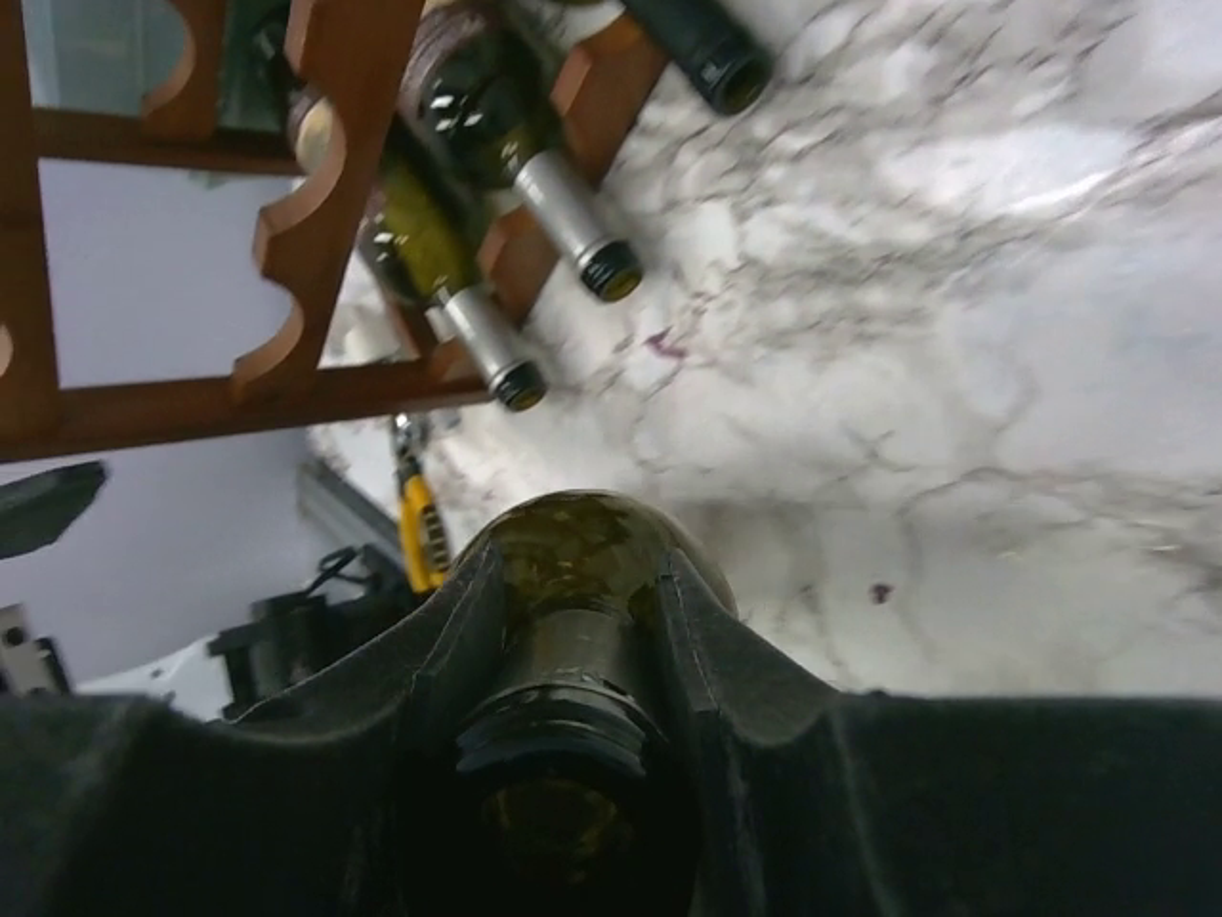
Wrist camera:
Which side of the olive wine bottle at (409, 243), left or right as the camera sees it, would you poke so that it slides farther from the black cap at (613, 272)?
right
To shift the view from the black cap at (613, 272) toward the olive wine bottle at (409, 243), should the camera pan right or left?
left
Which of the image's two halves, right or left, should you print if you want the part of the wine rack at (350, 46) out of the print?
right
